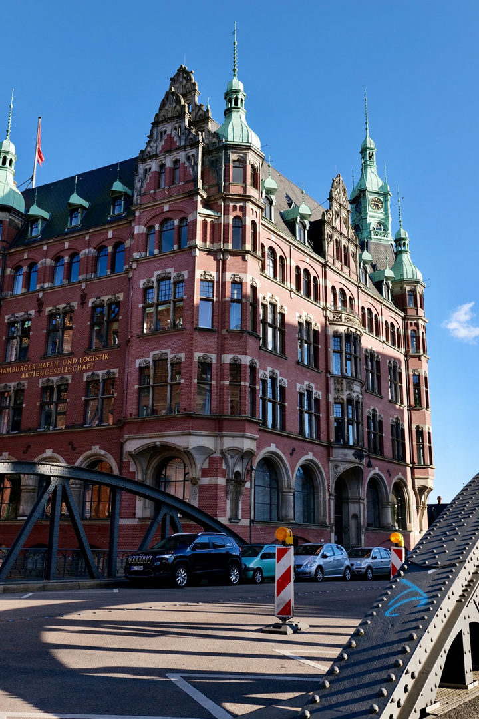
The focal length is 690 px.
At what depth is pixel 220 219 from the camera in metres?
32.1

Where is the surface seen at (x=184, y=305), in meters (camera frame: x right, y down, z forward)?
(-2.48, -2.45, 31.08)

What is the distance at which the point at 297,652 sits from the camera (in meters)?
8.18

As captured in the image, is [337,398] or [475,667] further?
[337,398]

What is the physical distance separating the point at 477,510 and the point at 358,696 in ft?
6.39

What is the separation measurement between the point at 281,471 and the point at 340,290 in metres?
13.5

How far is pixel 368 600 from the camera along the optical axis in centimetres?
1620

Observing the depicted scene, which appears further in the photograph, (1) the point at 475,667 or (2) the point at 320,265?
(2) the point at 320,265

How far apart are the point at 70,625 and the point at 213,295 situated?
2241 cm

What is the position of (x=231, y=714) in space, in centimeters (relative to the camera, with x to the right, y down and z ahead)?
(-6, 266, 515)

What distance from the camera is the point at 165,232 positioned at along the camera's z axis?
33188 mm

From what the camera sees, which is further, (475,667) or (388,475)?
(388,475)

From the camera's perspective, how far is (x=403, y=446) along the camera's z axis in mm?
47750

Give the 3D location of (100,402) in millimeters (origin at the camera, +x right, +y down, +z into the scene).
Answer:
(-6899, 2124, 34000)

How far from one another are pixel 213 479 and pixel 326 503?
9171 mm

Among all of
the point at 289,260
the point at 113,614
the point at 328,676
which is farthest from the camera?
the point at 289,260

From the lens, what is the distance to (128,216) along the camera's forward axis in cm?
3550

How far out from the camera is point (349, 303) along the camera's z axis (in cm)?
4291

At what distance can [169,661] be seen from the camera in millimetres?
7355

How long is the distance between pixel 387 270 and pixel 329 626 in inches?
1699

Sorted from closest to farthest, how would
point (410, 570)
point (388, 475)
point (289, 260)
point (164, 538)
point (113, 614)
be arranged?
point (410, 570) → point (113, 614) → point (164, 538) → point (289, 260) → point (388, 475)

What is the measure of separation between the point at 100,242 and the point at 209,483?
588 inches

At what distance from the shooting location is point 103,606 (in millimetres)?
12781
